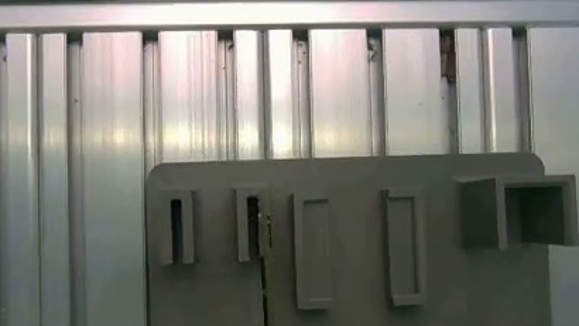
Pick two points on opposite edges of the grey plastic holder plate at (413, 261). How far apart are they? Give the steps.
Actual span ≈ 20.7 cm
Edge pixels: (148, 319), (548, 307)
Span in pixels = √((548 − 148)² + (319 − 307)²) = 400 px
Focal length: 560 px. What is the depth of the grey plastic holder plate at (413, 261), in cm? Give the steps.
Depth = focal length × actual span ÷ span in pixels = 560 × 20.7 ÷ 400 = 29.0 cm
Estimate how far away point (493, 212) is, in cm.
25.4
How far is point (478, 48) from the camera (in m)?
0.30
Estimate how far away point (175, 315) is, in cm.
28.4
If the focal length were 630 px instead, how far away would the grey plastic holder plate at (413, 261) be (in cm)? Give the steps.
Depth = focal length × actual span ÷ span in pixels = 630 × 20.7 ÷ 400 = 32.6 cm
